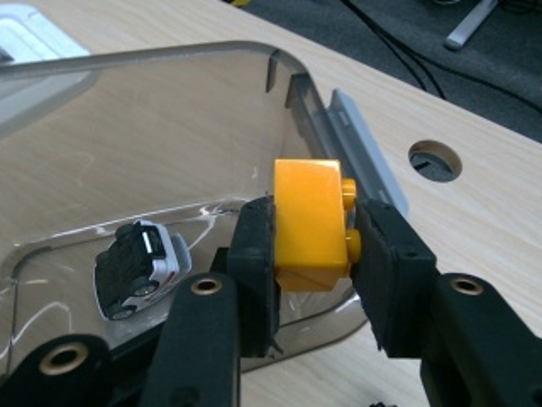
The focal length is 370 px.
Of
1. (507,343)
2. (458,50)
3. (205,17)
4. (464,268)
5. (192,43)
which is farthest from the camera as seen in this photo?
(458,50)

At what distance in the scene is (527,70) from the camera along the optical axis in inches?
56.78

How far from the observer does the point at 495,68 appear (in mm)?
1435

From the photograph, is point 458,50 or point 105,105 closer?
point 105,105

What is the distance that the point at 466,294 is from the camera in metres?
0.066

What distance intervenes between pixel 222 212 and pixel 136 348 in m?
0.229

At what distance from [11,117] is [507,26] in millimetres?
1995

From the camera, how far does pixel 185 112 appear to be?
0.225 m

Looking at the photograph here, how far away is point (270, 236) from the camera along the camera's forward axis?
83 millimetres

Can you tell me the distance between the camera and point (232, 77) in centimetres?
20.8

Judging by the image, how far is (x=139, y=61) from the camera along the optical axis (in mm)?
192

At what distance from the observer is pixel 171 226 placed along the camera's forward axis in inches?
11.13

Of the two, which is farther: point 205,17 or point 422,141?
point 205,17

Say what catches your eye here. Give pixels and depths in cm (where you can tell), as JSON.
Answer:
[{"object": "grey latch", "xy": [361, 139], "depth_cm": 18.2}, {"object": "orange brick", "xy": [310, 226], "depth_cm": 9.8}, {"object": "clear container", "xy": [136, 77]}, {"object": "small toy car", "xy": [136, 265], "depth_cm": 21.4}]

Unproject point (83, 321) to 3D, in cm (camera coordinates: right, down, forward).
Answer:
(-12.3, 7.8, 24.6)

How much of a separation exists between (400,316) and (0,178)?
24.8 centimetres

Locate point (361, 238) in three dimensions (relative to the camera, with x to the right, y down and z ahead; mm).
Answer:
(23, 9, 94)

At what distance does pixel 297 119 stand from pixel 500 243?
21.0 centimetres
